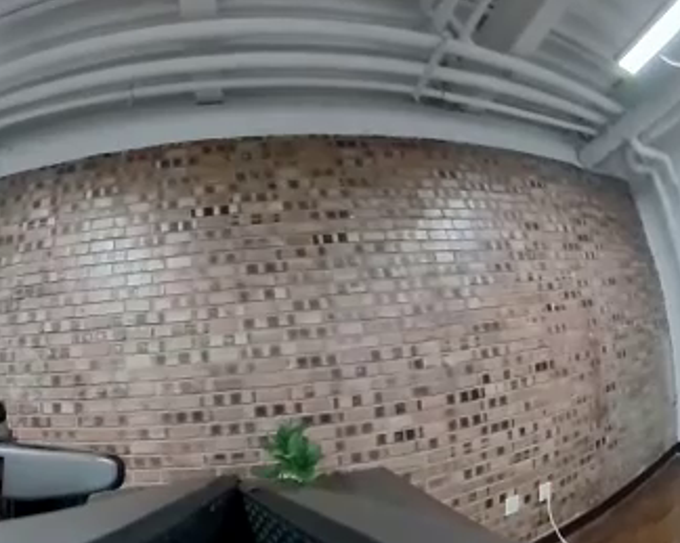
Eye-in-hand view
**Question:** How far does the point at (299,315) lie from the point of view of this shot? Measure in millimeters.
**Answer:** 1317 mm

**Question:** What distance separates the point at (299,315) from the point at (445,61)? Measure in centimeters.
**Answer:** 148.5 cm

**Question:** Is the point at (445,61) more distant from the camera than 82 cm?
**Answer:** yes

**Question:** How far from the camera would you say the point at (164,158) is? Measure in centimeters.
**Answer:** 137.0 cm

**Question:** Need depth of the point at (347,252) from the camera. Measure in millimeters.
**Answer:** 1476 mm

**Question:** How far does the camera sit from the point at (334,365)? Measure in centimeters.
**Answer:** 129.7 cm

